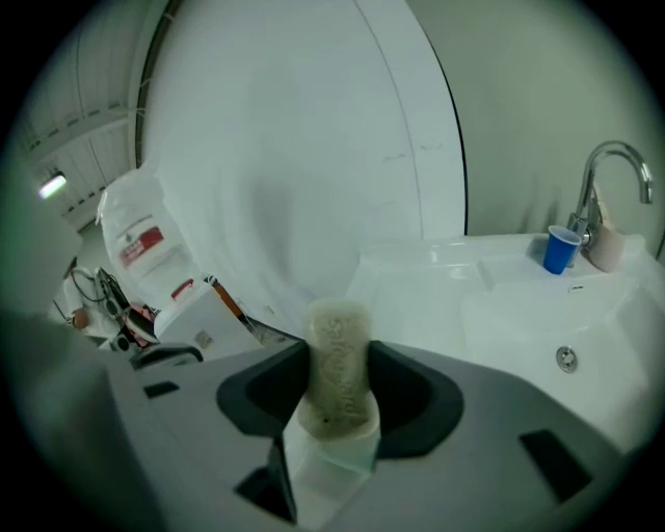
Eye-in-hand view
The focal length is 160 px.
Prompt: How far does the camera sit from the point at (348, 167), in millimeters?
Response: approximately 323 millimeters

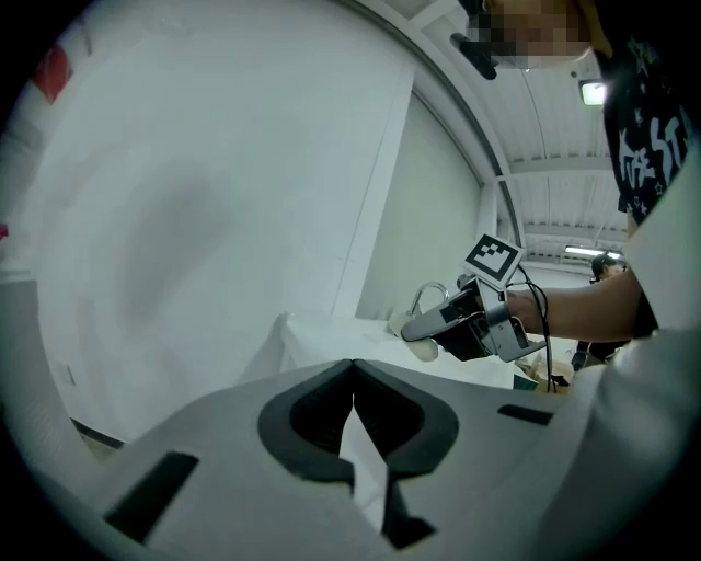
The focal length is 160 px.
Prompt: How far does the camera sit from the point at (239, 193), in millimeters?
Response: approximately 345 millimeters

